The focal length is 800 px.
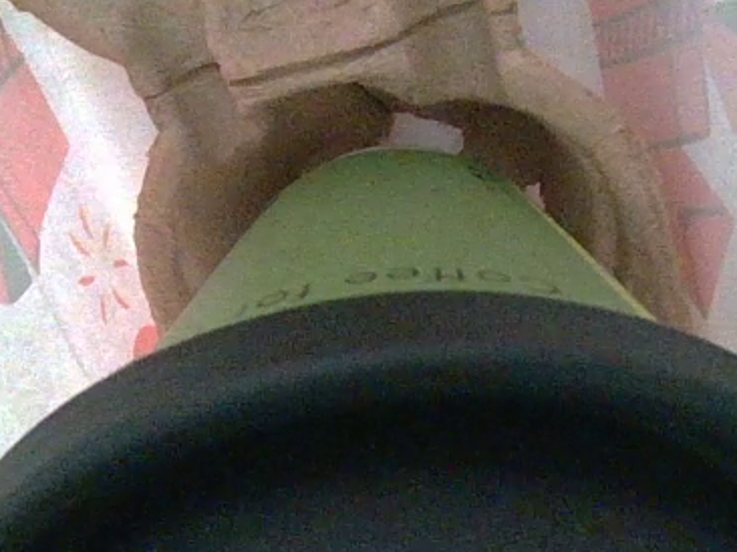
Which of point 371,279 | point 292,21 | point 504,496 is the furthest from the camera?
point 292,21

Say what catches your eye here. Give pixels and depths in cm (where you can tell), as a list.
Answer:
- round black lid (431,550): 5.3 cm
- takeout coffee (393,266)

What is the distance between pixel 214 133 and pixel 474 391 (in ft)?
0.376

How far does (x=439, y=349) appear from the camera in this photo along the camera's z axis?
5.8cm

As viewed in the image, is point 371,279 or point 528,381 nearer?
point 528,381

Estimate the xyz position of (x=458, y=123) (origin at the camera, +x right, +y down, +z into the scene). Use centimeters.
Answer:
(1.8, -3.0, 16.3)

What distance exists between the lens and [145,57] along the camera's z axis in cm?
15.7

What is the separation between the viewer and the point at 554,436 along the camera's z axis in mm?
62

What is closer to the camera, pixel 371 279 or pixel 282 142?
pixel 371 279

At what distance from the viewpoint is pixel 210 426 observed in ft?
0.195

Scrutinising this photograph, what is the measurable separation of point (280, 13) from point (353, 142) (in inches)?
1.07

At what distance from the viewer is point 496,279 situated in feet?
0.261

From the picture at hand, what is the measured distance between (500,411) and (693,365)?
0.016 m

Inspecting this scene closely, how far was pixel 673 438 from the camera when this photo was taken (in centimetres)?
6.3

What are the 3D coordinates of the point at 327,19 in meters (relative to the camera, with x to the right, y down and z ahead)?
(-0.007, -0.047, 0.153)

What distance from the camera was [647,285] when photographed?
165mm

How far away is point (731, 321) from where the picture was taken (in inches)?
6.79
